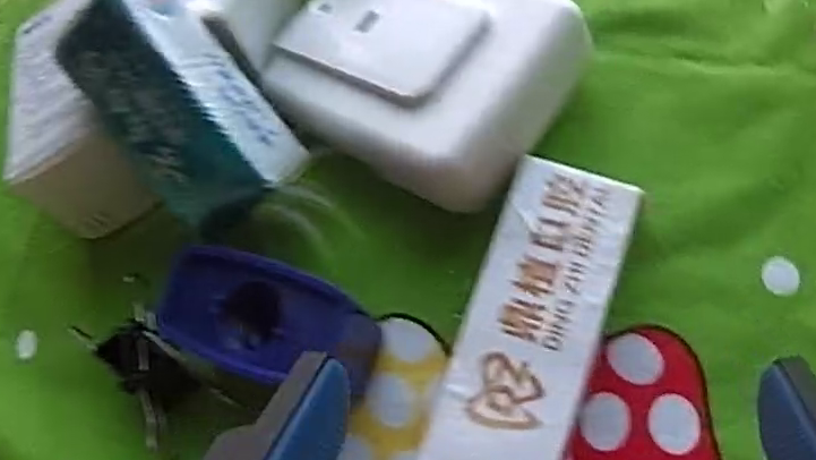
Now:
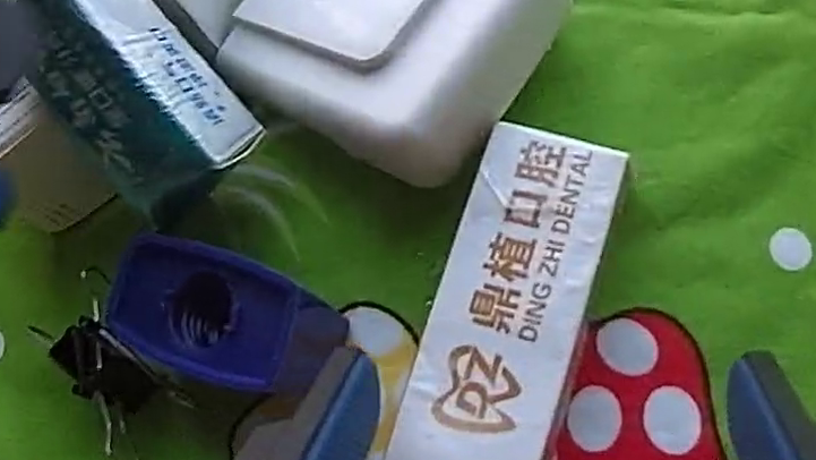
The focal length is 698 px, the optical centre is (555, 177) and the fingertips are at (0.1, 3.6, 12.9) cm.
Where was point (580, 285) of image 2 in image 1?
[598, 303]
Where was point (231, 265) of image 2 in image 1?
[282, 275]
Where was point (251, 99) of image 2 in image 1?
[294, 124]
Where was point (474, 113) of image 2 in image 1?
[506, 149]
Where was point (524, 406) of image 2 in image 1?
[547, 407]
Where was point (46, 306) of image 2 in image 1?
[84, 308]
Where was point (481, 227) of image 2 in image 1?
[510, 249]
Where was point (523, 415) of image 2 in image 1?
[546, 415]
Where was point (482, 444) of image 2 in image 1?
[510, 440]
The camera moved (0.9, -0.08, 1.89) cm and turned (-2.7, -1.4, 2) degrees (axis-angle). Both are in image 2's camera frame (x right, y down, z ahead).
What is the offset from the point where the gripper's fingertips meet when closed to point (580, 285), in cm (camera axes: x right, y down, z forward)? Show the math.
Match in image 1: (598, 303)
Lens distortion: small
Without the rotation = (598, 303) rotated by (2.7, 1.4, -2) degrees = (619, 268)
Disparity in x = 619 − 580 = 39 px
Pixels from centre = 619 − 555 = 64 px
Depth = (focal length × move right − pixels from centre × move ahead) ÷ disparity = (698 × 0.9 − 64 × 1.89) ÷ 39 = (628.2 − 120.96) ÷ 39 = 507.24 ÷ 39 = 13.0 cm
Right of the camera = (x − centre x) × depth ÷ focal length = (580 − 555) × 13.0 ÷ 698 = 0.5 cm
Down from the camera = (y − centre y) × depth ÷ focal length = (285 − 177) × 13.0 ÷ 698 = 2.0 cm
Offset = (right, down, depth) − fingertips = (0.5, 2.0, 13.0) − (0.1, 3.6, 12.9) = (0.4, -1.6, 0.1) cm
Between the fingers? maybe
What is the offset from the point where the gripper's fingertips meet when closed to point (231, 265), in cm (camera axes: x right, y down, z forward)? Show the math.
Match in image 1: (282, 275)
Lens distortion: too large to triangulate
Depth by eye ≈ 13.2 cm
Right of the camera ≈ -6.7 cm
Down from the camera ≈ 1.8 cm
Offset = (right, down, depth) − fingertips = (-6.7, 1.8, 13.2) − (0.1, 3.6, 12.9) = (-6.8, -1.8, 0.3) cm
Between the fingers? no
